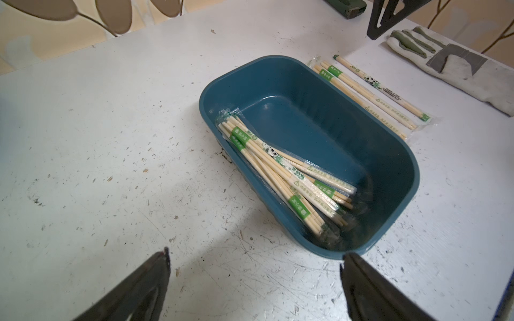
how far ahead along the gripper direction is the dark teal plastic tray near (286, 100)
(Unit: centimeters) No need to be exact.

Close to 25 cm.

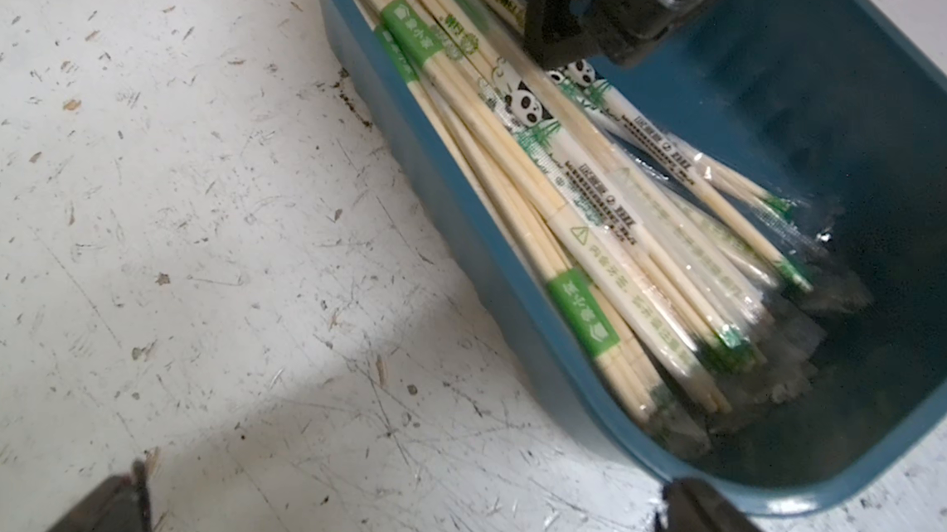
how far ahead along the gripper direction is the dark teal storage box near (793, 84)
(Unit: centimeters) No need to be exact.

Close to 16 cm.

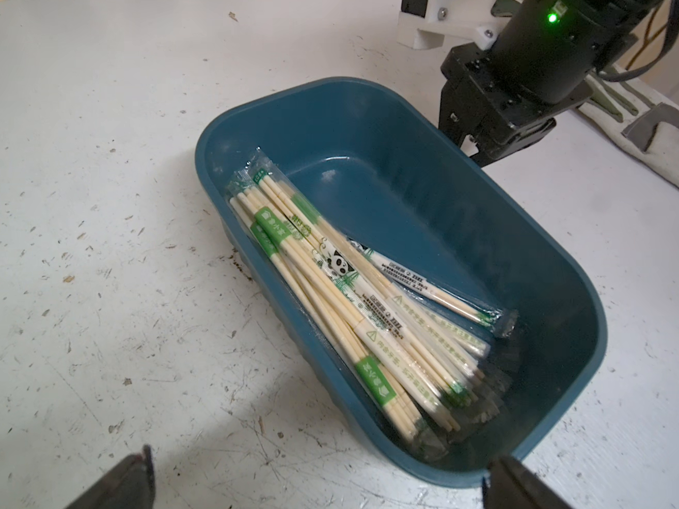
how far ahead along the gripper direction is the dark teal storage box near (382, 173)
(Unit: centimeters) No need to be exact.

Close to 26 cm.

